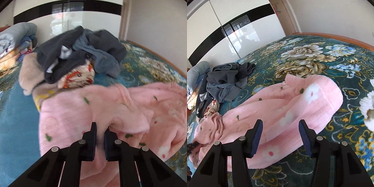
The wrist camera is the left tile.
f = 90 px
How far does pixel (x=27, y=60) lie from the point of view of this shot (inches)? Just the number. 14.2
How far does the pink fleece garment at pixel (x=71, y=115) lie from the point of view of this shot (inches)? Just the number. 6.6
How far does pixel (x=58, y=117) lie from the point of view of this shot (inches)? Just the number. 6.5
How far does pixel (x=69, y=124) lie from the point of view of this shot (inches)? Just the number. 6.1
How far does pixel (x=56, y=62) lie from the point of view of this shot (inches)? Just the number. 10.6
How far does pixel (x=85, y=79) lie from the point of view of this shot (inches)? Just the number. 11.0
